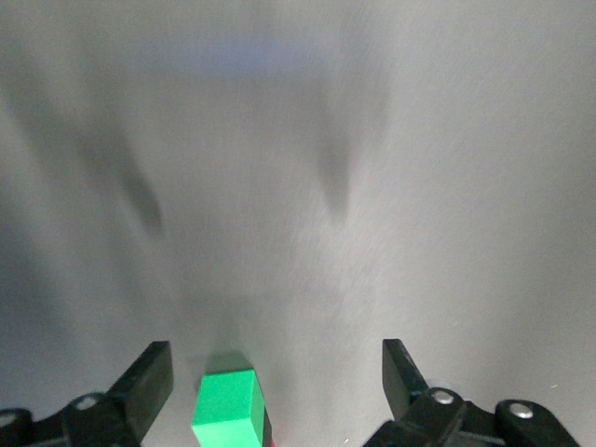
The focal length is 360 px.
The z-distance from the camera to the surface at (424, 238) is twenty centimetres.
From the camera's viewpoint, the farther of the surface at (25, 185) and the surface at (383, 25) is the surface at (25, 185).
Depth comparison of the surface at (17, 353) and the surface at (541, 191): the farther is the surface at (17, 353).
